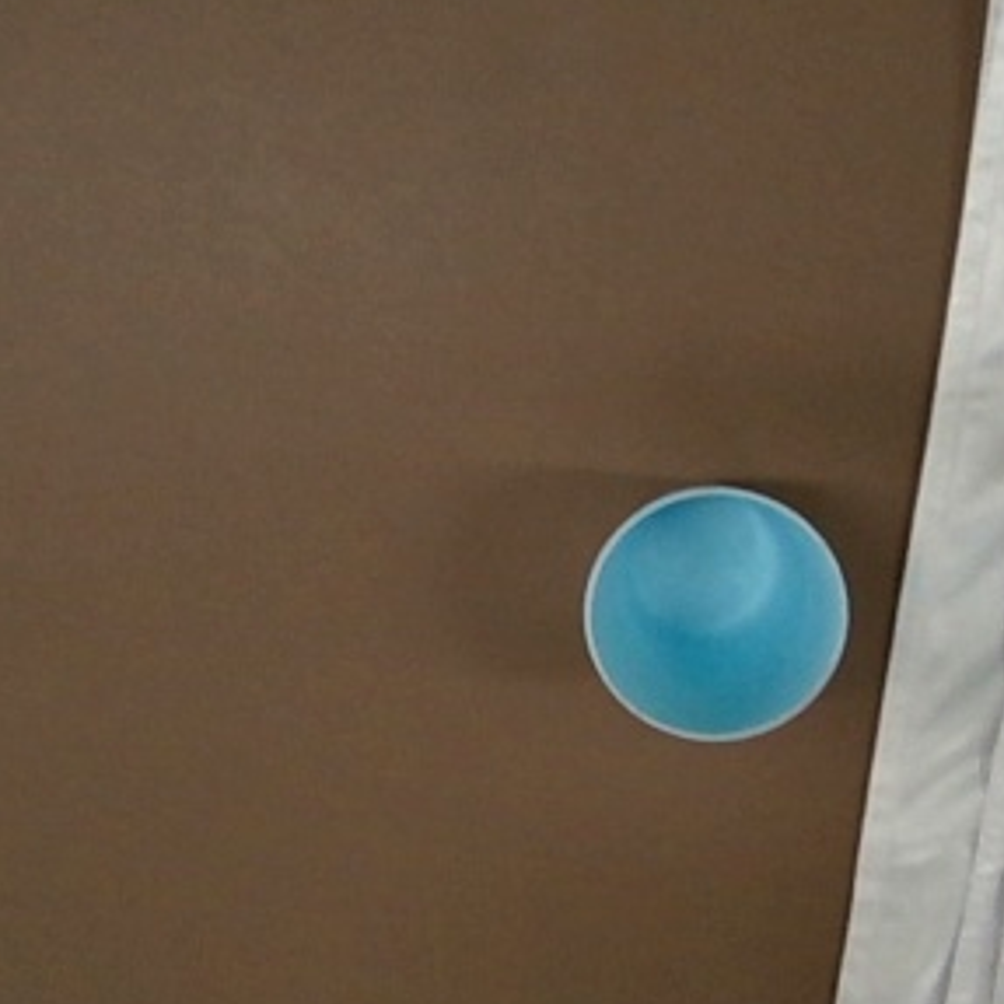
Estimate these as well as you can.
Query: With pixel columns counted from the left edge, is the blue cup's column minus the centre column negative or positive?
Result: positive
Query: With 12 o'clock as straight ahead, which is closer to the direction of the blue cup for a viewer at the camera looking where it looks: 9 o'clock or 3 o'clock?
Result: 3 o'clock
